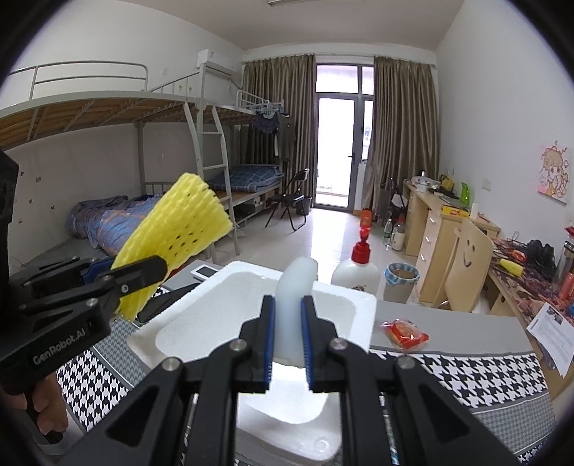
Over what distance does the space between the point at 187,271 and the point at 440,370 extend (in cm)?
59.5

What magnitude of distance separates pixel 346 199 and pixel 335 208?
0.252 metres

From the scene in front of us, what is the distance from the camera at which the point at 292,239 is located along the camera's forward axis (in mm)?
2566

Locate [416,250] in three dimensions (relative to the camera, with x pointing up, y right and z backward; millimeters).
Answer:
(-182, 1422, -2152)

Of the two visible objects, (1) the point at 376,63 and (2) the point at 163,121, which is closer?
(2) the point at 163,121

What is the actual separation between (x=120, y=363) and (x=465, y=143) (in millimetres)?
2968

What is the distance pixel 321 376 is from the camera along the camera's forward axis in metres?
0.065

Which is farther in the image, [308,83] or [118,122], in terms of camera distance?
[308,83]

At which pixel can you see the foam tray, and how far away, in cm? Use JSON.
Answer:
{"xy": [217, 306], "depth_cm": 22.2}

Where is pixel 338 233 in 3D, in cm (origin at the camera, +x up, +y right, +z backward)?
(0.0, 66.0, -280.8)

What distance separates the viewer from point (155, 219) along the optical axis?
0.130 m

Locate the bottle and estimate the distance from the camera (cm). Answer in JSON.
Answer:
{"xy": [355, 274], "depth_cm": 30.6}

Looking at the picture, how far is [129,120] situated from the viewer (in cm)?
165.8

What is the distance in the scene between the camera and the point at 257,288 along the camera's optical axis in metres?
0.254

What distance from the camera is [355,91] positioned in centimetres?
299.5

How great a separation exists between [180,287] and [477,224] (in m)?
1.732

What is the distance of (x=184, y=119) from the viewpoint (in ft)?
7.431

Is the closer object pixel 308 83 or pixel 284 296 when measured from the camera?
pixel 284 296

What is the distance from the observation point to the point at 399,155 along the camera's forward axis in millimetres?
2932
